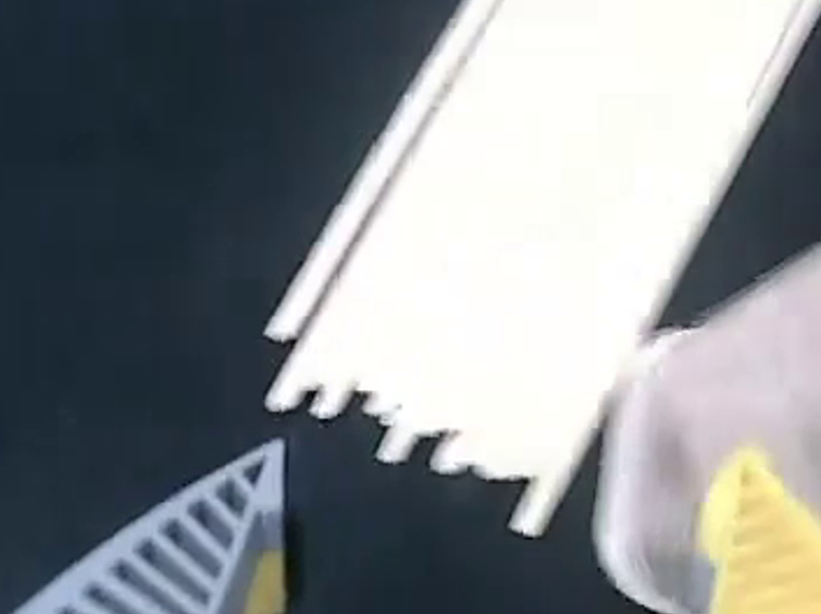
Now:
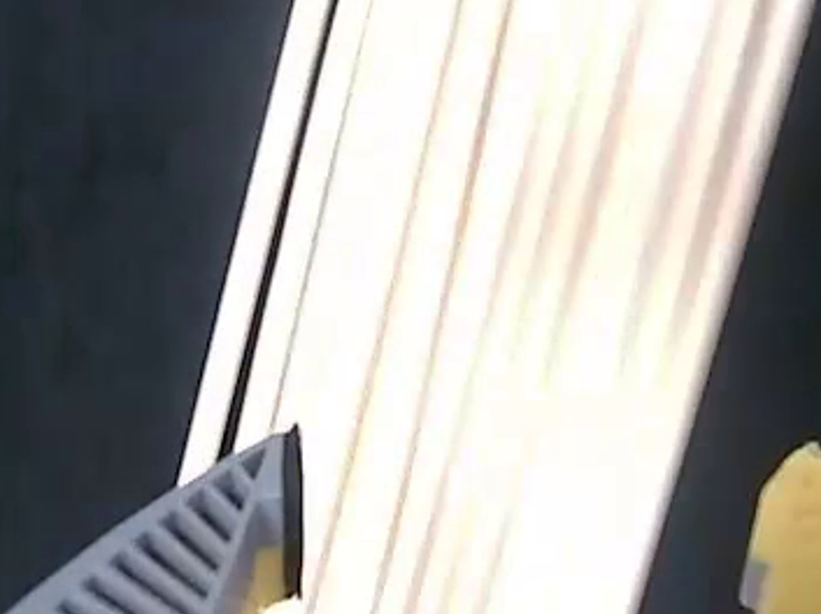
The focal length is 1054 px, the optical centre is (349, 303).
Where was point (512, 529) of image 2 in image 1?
[576, 216]
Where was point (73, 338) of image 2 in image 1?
[332, 44]
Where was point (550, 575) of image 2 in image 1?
[594, 250]
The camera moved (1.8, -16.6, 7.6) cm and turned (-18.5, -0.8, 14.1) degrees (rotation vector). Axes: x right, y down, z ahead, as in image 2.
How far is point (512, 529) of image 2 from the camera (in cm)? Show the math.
In image 1: (576, 216)
Lens distortion: small
Without the rotation = (576, 216) rotated by (18.5, 0.8, -14.1) degrees = (538, -209)
Disparity in y = -209 - 529 = -738 px
Pixels from centre = -209 - 303 = -512 px
Depth = (focal length · move down - pixels from centre · move ahead) / disparity = (1054 · (-16.6) - (-512) · 7.6) / (-738) = (-17496.4 - (-3891.2)) / (-738) = -13605.2 / (-738) = 18.4 cm
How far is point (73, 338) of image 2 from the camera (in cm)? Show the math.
In image 1: (332, 44)
Lens distortion: small
Without the rotation = (332, 44) rotated by (18.5, 0.8, -14.1) degrees = (227, -347)
Disparity in y = -347 - 338 = -685 px
Pixels from centre = -347 - 303 = -650 px
Depth = (focal length · move down - pixels from centre · move ahead) / disparity = (1054 · (-16.6) - (-650) · 7.6) / (-685) = (-17496.4 - (-4940)) / (-685) = -12556.4 / (-685) = 18.3 cm
